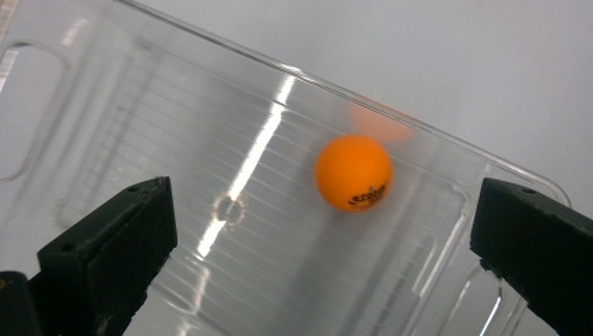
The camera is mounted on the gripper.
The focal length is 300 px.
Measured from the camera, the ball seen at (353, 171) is 5.7 in away.
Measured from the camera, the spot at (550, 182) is 6.5 in away.
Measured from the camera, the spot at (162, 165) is 8.4 in away.
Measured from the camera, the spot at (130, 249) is 2.6 in away.
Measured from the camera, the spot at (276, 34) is 8.0 in away.
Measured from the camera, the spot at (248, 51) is 8.2 in away.
